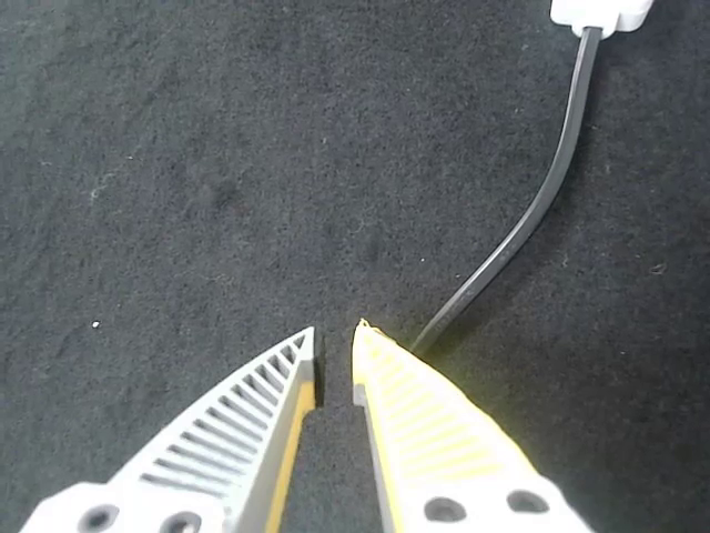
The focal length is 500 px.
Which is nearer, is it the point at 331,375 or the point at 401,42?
the point at 331,375

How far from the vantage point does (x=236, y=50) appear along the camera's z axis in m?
0.197

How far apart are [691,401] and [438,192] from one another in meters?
0.090

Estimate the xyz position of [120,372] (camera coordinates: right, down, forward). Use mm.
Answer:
(-77, 39, 175)

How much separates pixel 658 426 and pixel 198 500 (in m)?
0.120

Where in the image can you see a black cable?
[533,212]

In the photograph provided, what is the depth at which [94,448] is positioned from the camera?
0.560 feet

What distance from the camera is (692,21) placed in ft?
0.517

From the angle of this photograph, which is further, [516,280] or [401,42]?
[401,42]

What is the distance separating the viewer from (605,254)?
147 mm

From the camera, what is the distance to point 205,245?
17.9 cm

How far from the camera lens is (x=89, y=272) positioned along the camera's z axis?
0.188m

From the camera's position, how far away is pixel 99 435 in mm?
171

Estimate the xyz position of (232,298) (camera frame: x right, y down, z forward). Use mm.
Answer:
(-38, 13, 172)

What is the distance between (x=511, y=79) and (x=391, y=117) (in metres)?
0.041

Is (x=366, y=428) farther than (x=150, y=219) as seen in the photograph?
No

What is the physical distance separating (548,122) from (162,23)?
158 mm

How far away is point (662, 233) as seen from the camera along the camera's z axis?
0.474ft
